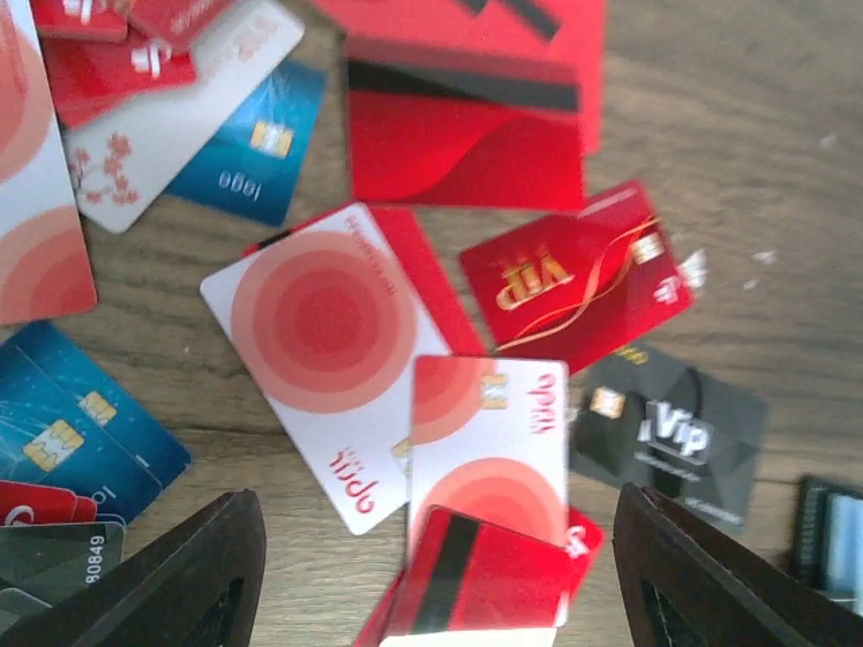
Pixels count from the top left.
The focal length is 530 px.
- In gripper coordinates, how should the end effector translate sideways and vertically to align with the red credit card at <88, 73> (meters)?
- It's 0.094 m left and 0.075 m up.
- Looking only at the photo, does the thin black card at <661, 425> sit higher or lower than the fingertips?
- In the photo, the thin black card at <661, 425> appears higher than the fingertips.
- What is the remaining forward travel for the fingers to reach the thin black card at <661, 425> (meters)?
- 0.089 m or so.
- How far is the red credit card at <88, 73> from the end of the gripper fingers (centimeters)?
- 14.7 cm away.
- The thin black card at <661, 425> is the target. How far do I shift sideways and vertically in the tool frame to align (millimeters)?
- It's 82 mm right and 43 mm down in the gripper's frame.
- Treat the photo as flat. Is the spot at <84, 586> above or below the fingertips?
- In the photo, the spot at <84, 586> is below the fingertips.
